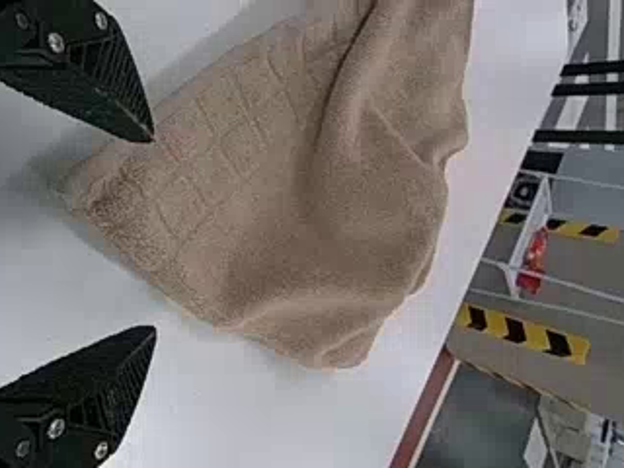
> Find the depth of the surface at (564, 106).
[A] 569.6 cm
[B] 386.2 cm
[B]
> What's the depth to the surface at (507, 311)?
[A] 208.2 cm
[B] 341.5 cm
[A]
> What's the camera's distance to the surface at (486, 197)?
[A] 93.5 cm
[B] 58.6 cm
[B]
